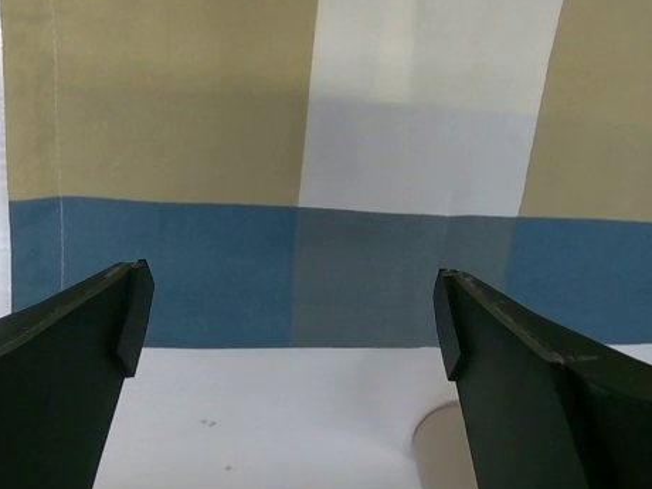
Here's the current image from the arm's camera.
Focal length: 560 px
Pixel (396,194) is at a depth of 319 mm.
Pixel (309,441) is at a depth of 378 mm.
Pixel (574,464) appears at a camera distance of 78 mm.
